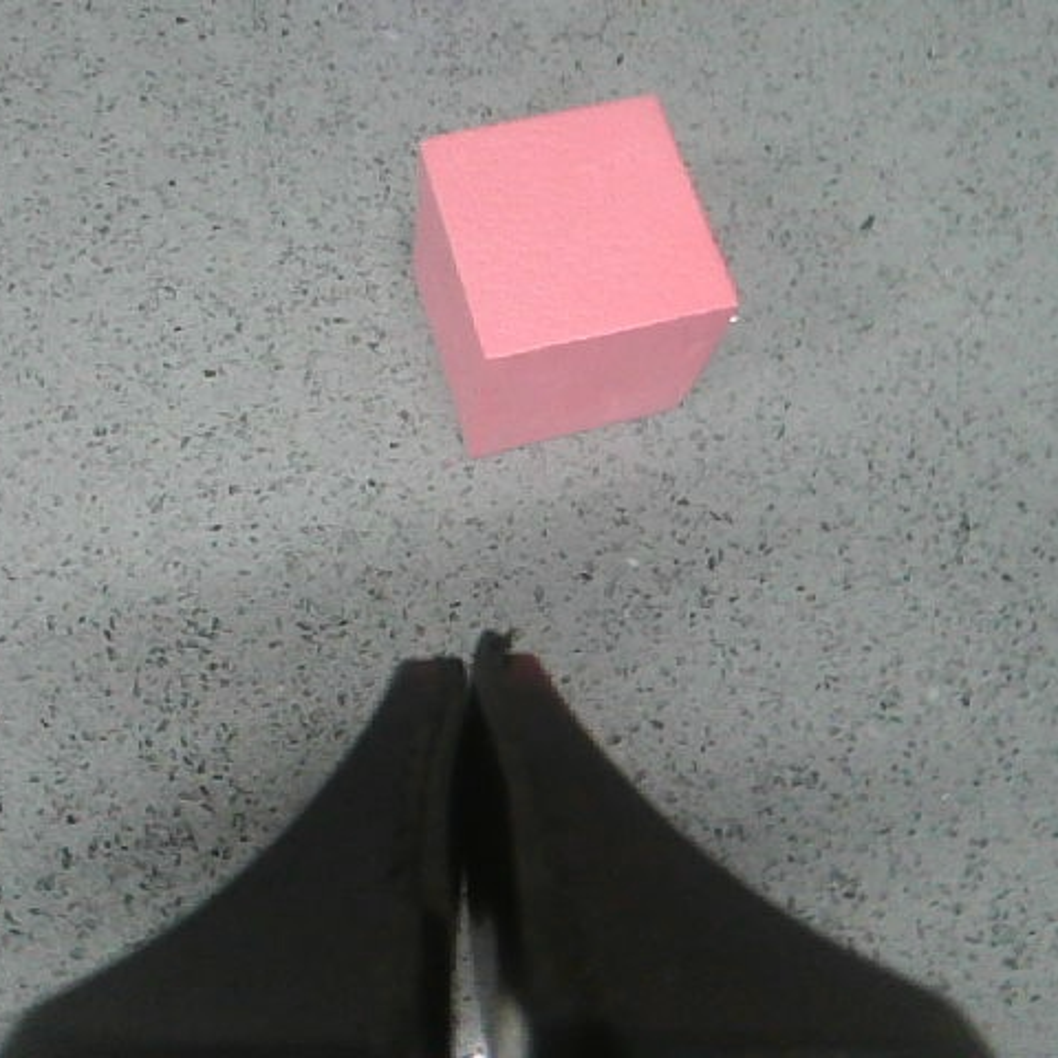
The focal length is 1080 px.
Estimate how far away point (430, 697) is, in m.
0.105
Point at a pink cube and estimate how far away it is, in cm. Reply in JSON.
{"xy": [578, 296], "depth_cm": 23.9}
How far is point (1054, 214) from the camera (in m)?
0.321
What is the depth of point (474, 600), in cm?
27.2
